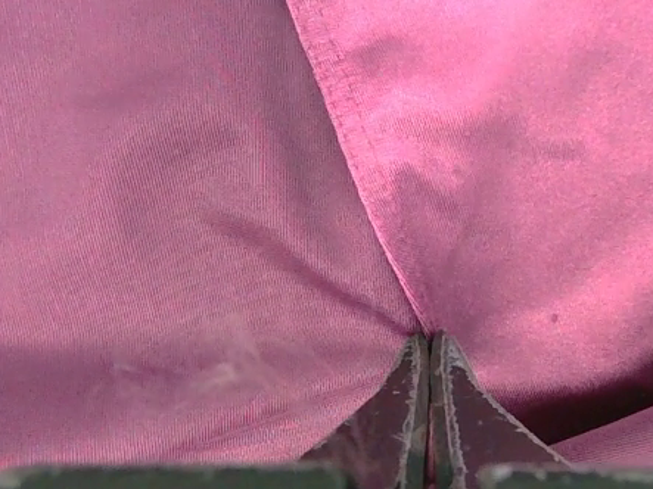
The spot at pixel (x=115, y=405) sits 6.1 inches from the camera.
Taking depth into account, the spot at pixel (x=339, y=324) and the spot at pixel (x=549, y=268) are 2.0 inches apart.
Between the spot at pixel (x=193, y=380) and the spot at pixel (x=202, y=476), the object deeper in the scene is the spot at pixel (x=193, y=380).
Along the camera's viewing axis, the spot at pixel (x=339, y=324) is 5.9 inches out.
Going straight from the spot at pixel (x=507, y=130) to the spot at pixel (x=193, y=380) covers 3.6 inches.
Along the camera's viewing axis, the spot at pixel (x=549, y=268) is 5.8 inches out.
Taking depth into account, the spot at pixel (x=202, y=476) and the spot at pixel (x=115, y=405) are 5.1 inches apart.
